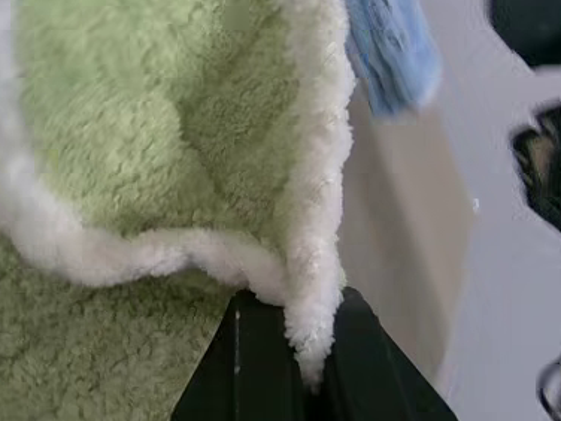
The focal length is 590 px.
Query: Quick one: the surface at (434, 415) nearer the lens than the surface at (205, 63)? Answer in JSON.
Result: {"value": true}
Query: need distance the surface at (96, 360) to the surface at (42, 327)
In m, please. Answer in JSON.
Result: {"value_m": 0.010}
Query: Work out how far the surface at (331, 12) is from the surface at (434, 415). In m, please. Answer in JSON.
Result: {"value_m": 0.067}
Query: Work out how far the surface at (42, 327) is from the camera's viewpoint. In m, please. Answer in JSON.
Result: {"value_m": 0.087}
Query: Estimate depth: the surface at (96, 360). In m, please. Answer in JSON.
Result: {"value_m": 0.089}
